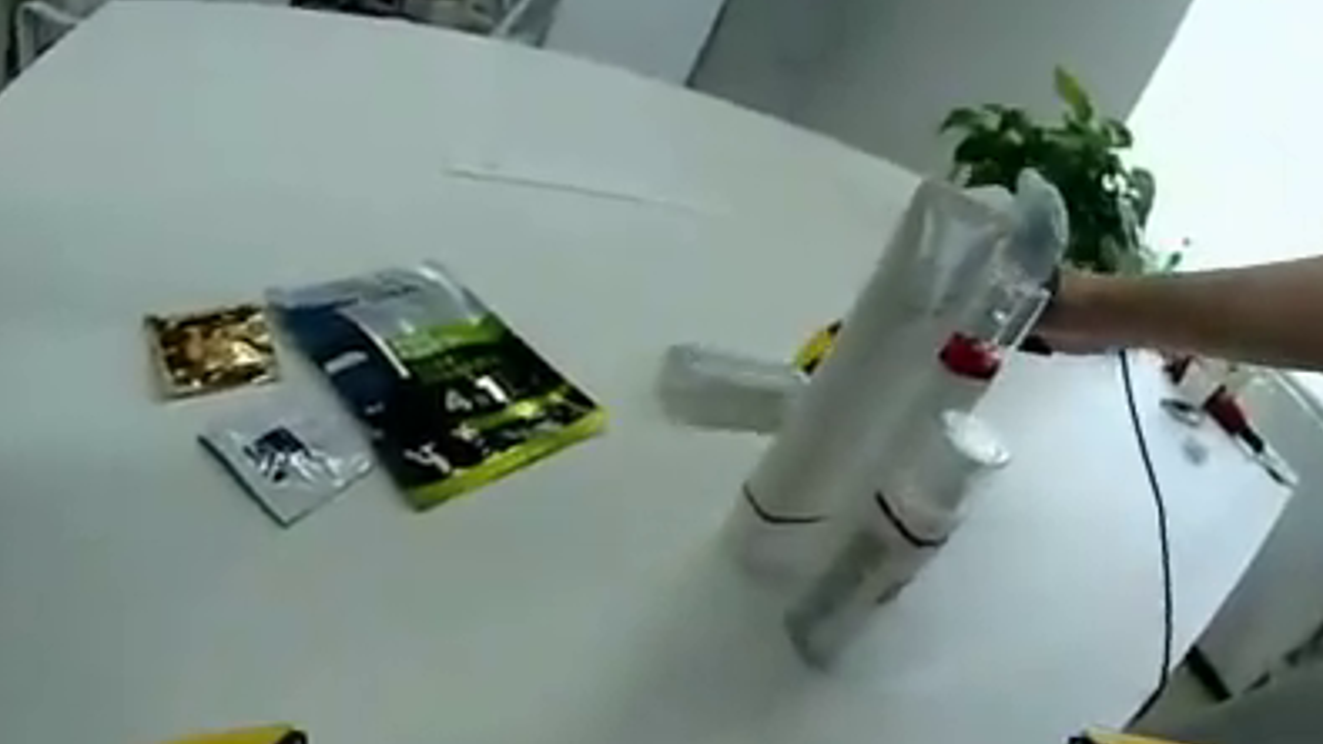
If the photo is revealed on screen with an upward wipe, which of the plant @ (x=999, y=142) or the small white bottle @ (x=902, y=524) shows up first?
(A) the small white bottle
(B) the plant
(A) the small white bottle

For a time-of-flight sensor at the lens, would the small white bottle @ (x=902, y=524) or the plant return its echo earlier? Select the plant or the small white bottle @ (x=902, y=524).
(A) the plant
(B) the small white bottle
(B) the small white bottle

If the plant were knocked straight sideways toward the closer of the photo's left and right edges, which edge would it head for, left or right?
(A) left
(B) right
(B) right

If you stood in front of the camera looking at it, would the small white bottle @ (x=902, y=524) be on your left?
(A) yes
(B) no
(A) yes

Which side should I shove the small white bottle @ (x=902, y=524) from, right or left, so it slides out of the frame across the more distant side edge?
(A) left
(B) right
(B) right

